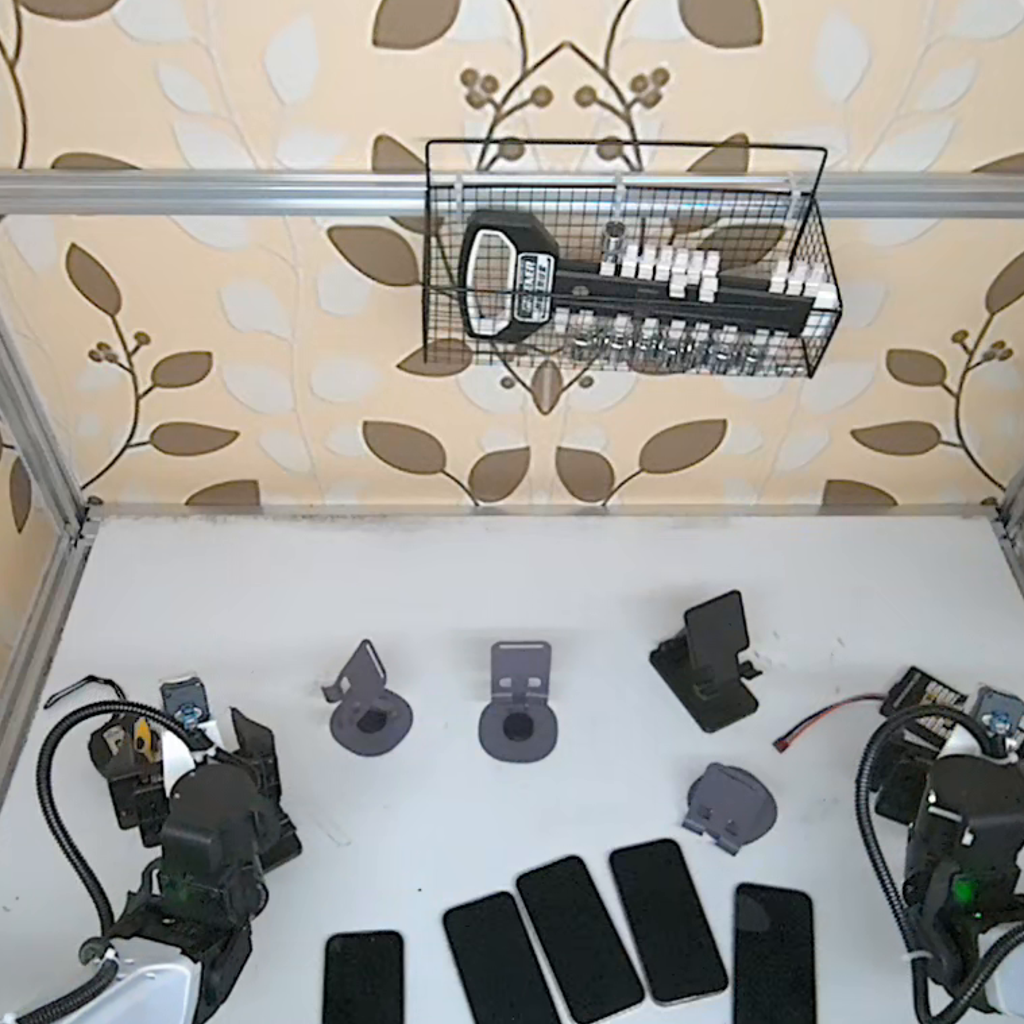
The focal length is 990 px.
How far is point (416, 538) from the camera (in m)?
1.22
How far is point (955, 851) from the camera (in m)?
0.70
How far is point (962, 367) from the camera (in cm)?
110.4
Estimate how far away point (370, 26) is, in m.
0.84
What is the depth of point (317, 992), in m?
0.86
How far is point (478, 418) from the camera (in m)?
1.16
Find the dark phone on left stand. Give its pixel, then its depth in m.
(514, 1005), 0.852 m
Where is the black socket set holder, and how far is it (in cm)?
(513, 274), 85.1 cm
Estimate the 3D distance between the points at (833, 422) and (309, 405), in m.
0.61
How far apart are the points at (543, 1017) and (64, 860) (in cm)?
41.1
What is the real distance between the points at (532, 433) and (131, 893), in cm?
70.6
